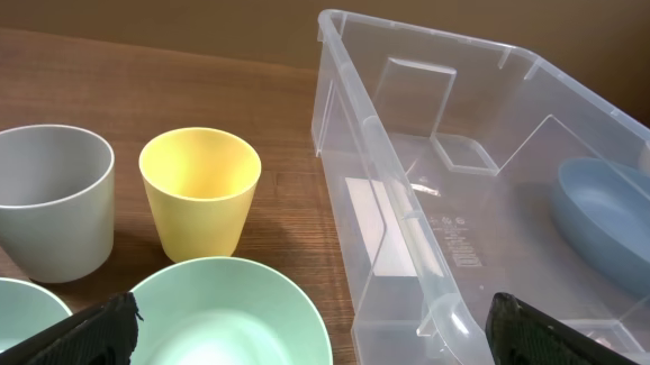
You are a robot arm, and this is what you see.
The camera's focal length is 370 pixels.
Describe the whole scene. A wooden table holds a gray cup, a yellow cup and pale green bowls on the left. On the right is a large clear plastic bin with a blue bowl inside. Dark gripper fingers show at the bottom edge of the view.
Is pixel column 637, row 44 farther from the camera than the mint green bowl at pixel column 224, row 327, or is it the other way around? Pixel column 637, row 44
Work out how far pixel column 207, row 99 is from pixel column 637, row 44. (in mm) 762 millimeters
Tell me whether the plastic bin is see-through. Yes, it's see-through.
Roughly how far is the mint green bowl at pixel column 224, row 327 from pixel column 562, row 265 in the actual scene (mm)? 330 millimeters
Quick one: depth of pixel column 215, row 165 (mm)? 277 millimeters
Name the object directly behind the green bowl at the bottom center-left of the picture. A yellow cup.
